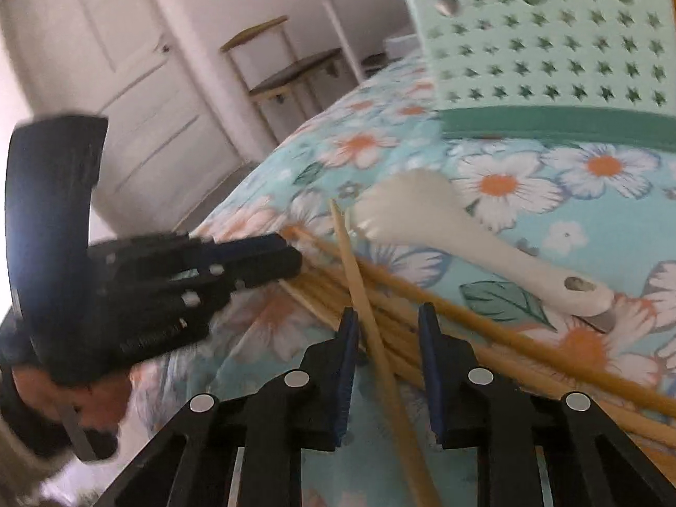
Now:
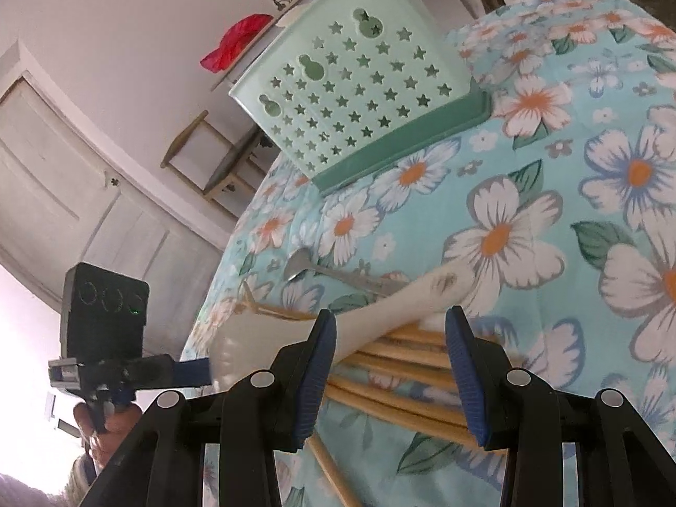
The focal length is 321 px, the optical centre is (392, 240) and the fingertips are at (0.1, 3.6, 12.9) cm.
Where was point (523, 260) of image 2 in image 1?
out of view
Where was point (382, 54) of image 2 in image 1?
[620, 23]
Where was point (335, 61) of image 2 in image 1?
out of view
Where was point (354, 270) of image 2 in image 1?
[511, 249]
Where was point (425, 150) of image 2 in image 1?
[616, 147]
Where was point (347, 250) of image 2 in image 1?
[500, 217]
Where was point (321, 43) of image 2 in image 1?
out of view
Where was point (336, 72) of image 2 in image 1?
[558, 9]
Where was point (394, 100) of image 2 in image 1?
[603, 75]
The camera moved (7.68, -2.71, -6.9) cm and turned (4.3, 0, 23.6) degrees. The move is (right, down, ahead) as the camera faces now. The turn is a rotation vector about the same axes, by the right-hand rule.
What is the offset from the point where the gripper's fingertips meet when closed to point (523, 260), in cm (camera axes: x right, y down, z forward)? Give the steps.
Same point in image 1: out of view, so can't triangulate
Depth by eye: about 13.5 cm
Right of the camera: about 5.8 cm
Down from the camera: about 0.9 cm
From the fingertips = (right, down, depth) - fingertips = (5.8, 0.9, 13.5) - (0.1, 3.6, 12.9) = (5.7, -2.7, 0.6) cm
Between the fingers? no
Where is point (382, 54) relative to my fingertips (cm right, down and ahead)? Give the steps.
Same point in image 1: (620, 23)
Lens distortion: too large to triangulate
Depth by eye: about 19.0 cm
Right of the camera: about -0.7 cm
Down from the camera: about -12.5 cm
From the fingertips = (right, down, depth) - fingertips = (-0.7, -12.5, 19.0) - (0.1, 3.6, 12.9) = (-0.8, -16.1, 6.1) cm
Between the fingers? no
